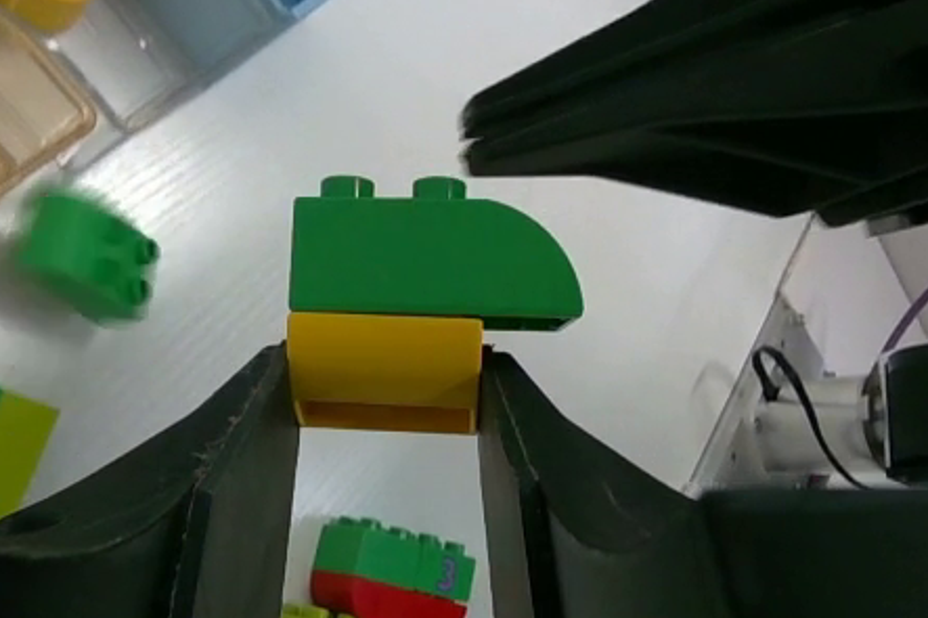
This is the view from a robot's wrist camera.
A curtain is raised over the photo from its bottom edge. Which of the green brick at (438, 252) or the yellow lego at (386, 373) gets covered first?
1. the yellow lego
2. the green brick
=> 1.
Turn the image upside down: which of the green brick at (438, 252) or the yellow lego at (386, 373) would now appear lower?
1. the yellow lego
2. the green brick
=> 2.
